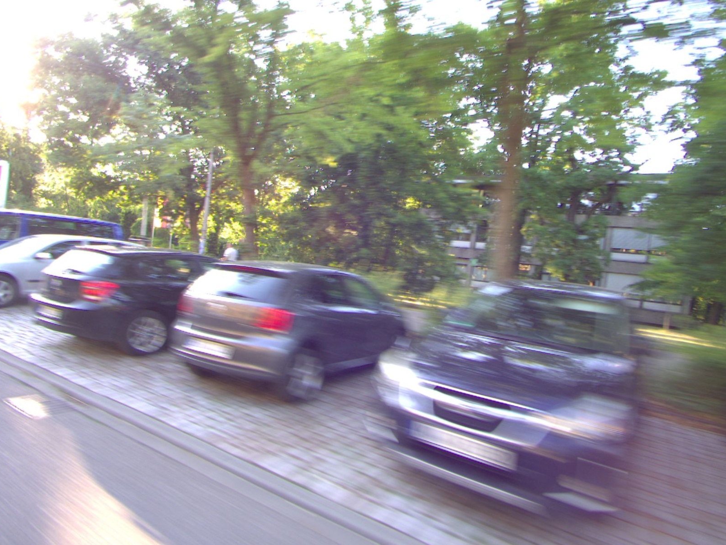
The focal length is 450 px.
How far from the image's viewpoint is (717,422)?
17.7ft

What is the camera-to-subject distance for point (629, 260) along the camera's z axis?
121ft

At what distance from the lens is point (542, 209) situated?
27941mm

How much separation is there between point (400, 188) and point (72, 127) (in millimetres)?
16572

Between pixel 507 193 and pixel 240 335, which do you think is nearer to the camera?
pixel 240 335

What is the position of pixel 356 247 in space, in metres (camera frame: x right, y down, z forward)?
(-0.24, -0.98, 18.40)

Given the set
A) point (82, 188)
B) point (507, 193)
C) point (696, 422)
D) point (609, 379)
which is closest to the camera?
point (609, 379)

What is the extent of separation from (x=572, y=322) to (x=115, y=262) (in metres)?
5.95

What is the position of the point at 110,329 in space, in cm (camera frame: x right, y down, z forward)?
(-319, 70, 579)

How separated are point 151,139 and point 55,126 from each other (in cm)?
1279

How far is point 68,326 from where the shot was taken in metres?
5.72

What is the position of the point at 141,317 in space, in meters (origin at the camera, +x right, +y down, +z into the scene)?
(-2.94, 0.58, 6.07)

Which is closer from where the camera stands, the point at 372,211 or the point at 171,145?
the point at 171,145

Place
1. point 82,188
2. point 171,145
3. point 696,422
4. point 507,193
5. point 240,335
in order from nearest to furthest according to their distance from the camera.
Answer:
1. point 240,335
2. point 696,422
3. point 507,193
4. point 171,145
5. point 82,188

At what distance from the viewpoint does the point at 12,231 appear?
1172 centimetres

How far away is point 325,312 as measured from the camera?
5132 millimetres

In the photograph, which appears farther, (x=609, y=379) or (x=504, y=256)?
(x=504, y=256)

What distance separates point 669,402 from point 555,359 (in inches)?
157

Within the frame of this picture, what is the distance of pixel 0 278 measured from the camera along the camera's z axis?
8786mm

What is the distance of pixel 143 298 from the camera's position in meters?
6.06

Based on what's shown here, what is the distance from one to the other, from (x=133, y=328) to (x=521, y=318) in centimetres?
495

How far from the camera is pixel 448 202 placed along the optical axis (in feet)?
62.8

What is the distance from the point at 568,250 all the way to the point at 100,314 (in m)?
28.2
